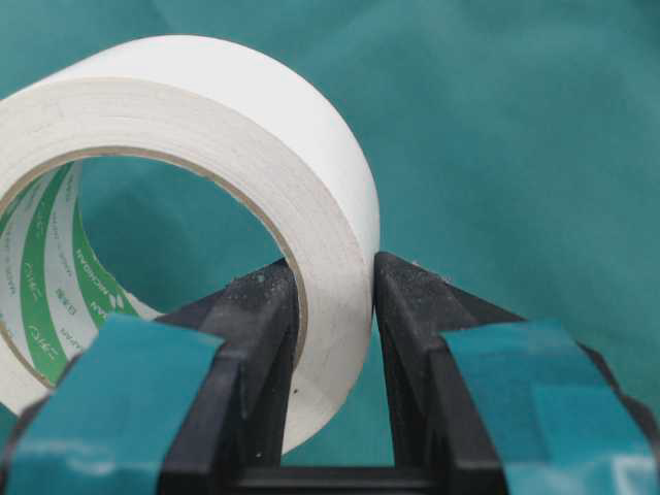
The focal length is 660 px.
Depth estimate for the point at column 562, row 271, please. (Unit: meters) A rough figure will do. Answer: 0.31 meters
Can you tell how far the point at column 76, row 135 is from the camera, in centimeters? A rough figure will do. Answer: 13 centimeters
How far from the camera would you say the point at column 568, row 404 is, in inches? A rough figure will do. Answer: 3 inches
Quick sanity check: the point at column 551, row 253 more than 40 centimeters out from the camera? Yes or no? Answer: no
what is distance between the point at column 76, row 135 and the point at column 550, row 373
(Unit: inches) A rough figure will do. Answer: 4 inches
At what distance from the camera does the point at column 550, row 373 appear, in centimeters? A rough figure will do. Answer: 8 centimeters
